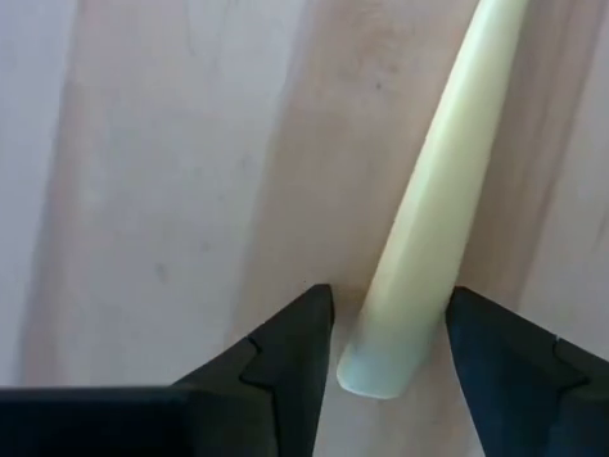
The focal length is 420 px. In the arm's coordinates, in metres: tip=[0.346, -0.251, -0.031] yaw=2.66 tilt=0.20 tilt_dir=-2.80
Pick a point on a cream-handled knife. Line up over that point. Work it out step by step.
Cream-handled knife: pixel (440, 202)
Where the gripper would land: (389, 302)
Gap right in the picture ≈ 0.010 m
Gap up in the picture ≈ 0.028 m
Picture right, in the arm's axes = (cos(yaw), sin(yaw)) = (cos(2.66), sin(2.66)) = (-0.886, 0.463)
Picture up, in the arm's axes = (-sin(yaw), cos(yaw)) = (-0.463, -0.886)
Move = gap right × picture right + gap up × picture up = 0.010 × (-0.886, 0.463) + 0.028 × (-0.463, -0.886) = (-0.022, -0.020) m
Goal = tip + move = (0.346, -0.251) + (-0.022, -0.020) = (0.324, -0.271) m
Distance to move = √((-0.022)² + (-0.020)²) = 0.030 m
Lined up already (within 0.02 m)? 0.030 ≥ 0.02, so no
